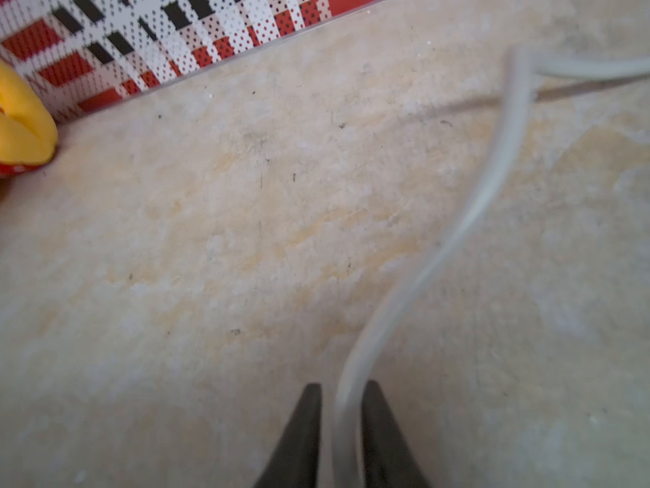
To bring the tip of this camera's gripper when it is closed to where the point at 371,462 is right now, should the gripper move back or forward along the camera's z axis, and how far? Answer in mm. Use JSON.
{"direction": "back", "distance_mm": 18}

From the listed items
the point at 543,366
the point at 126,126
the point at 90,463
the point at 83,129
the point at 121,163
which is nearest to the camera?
the point at 543,366

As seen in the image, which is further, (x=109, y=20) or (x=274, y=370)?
(x=109, y=20)

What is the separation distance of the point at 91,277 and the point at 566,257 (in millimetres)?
292

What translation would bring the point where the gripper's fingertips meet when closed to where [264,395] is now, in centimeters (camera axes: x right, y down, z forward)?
(-3.3, 1.7, 3.4)

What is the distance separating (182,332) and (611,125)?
0.247m

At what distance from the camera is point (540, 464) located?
88mm

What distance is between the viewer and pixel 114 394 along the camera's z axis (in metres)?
0.160

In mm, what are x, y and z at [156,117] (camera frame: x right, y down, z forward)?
(-171, -121, 286)

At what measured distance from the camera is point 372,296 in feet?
0.433

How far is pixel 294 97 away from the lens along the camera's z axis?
223mm

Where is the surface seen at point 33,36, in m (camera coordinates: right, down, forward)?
(-0.325, -0.216, 0.321)

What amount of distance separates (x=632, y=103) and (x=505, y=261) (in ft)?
0.338

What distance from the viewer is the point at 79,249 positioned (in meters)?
0.232

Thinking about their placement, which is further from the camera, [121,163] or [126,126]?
[126,126]

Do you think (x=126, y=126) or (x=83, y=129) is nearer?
(x=126, y=126)

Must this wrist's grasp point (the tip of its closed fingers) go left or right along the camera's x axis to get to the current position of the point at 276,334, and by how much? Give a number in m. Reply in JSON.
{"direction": "left", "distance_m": 0.030}

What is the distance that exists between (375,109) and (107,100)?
399mm

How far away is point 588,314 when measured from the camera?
0.100 metres

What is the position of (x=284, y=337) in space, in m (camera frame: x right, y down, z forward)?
(-0.019, 0.044, 0.139)

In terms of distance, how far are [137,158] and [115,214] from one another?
0.059m

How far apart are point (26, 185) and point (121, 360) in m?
0.283

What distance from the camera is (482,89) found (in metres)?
0.162

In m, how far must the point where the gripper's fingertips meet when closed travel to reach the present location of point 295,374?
0.039

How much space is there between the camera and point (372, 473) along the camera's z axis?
7.5cm

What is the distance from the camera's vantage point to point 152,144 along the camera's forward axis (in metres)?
0.266

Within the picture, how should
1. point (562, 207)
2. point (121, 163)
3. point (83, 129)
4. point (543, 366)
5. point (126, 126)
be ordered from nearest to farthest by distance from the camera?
point (543, 366) → point (562, 207) → point (121, 163) → point (126, 126) → point (83, 129)
